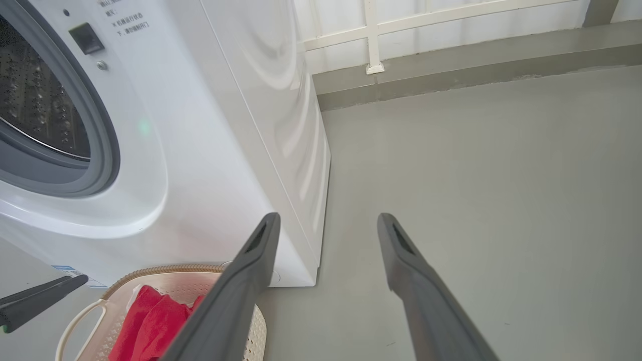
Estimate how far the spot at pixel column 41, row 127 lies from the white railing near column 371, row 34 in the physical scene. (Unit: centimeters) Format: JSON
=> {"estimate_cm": 94.2}
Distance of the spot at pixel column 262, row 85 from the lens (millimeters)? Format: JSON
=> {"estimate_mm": 312}
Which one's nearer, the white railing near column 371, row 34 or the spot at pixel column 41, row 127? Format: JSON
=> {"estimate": "spot at pixel column 41, row 127"}
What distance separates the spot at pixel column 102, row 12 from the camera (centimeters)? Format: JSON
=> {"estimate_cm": 17.3}
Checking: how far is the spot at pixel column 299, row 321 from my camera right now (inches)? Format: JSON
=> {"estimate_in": 17.1}
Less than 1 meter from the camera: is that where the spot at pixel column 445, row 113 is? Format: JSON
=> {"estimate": true}
